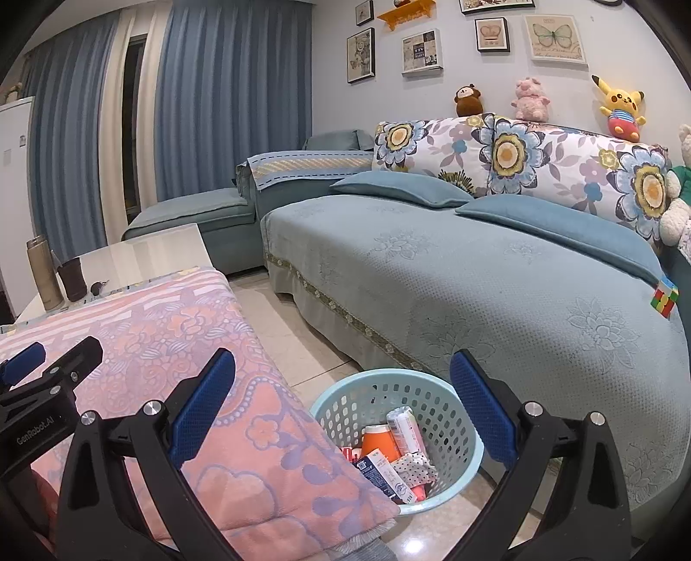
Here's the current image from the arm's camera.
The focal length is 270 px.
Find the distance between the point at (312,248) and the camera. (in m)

about 0.803 m

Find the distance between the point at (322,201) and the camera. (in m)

about 1.028 m

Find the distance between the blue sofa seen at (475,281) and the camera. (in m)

about 0.425 m

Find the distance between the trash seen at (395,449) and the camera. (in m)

about 0.426 m

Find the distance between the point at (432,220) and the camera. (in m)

about 0.705 m

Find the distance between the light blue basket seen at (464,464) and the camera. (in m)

about 0.297 m

